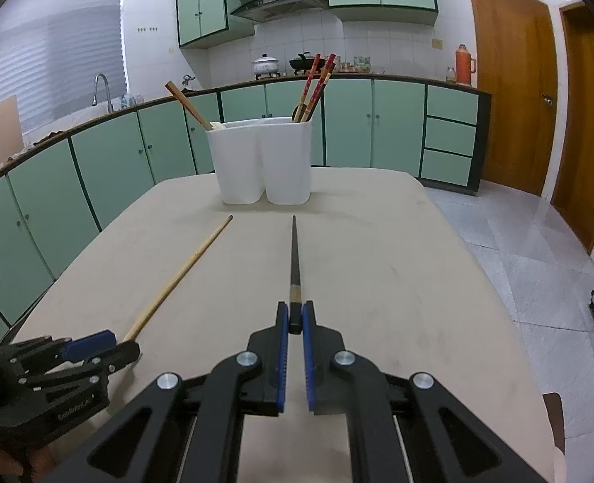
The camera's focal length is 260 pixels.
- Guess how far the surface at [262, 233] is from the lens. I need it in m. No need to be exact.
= 0.3
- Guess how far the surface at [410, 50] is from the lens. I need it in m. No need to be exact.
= 1.5
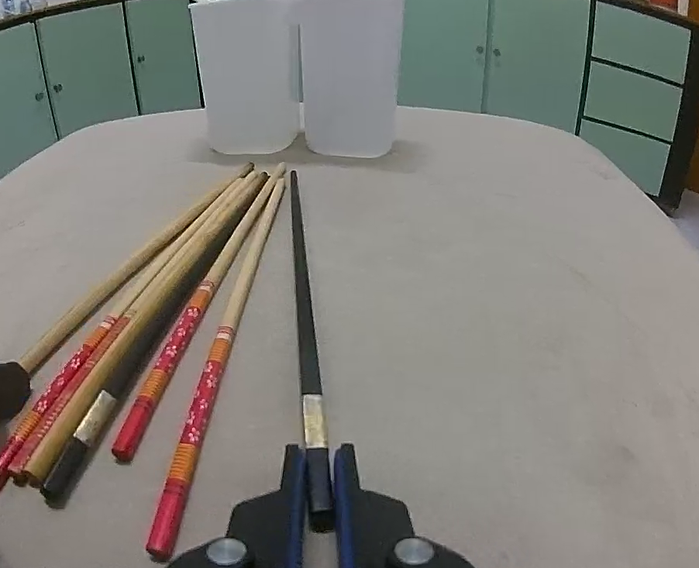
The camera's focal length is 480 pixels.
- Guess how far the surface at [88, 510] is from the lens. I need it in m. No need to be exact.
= 0.1
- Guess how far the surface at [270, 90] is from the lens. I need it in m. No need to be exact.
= 0.3
